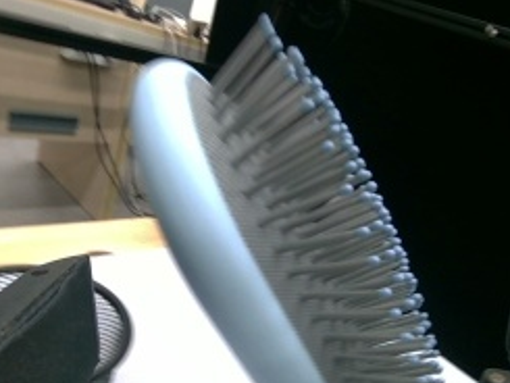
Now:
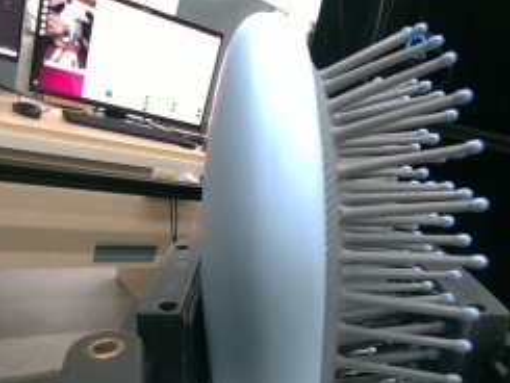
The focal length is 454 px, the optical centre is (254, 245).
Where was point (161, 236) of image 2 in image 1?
[82, 107]
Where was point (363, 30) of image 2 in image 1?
out of view
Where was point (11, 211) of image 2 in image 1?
out of view
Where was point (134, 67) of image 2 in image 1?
out of view
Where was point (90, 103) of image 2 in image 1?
out of view
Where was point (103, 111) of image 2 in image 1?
out of view
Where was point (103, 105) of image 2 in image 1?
out of view
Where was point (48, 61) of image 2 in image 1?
out of view
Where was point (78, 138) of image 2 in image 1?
out of view
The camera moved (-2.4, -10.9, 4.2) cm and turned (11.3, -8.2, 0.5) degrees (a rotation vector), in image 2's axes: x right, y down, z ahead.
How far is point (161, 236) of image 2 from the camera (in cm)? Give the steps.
Match in image 1: (82, 107)
Lens distortion: small
Without the rotation = (82, 107) rotated by (-11.3, 8.2, -0.5) degrees = (157, 205)
Shift in y = 205 - 236 = -31 px
Pixels from centre = 205 - 245 = -40 px
Depth = (focal length * move down - pixels from centre * move ahead) / shift = (454 * (-10.9) - (-40) * 4.2) / (-31) = (-4948.6 - (-168)) / (-31) = -4780.6 / (-31) = 154.2 cm
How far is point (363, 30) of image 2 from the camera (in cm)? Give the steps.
Match in image 1: out of view, so can't triangulate
Estimated depth: about 122.7 cm
